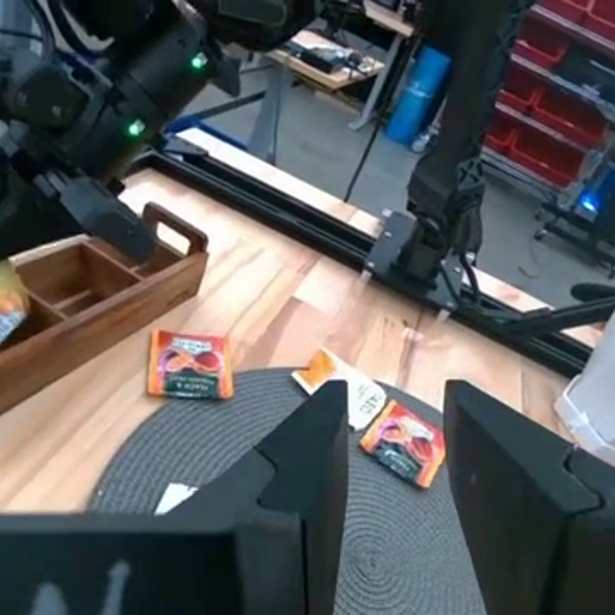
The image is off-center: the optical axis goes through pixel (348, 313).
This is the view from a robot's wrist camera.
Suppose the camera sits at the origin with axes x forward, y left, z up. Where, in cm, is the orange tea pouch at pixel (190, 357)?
(45.9, 13.0, -3.7)

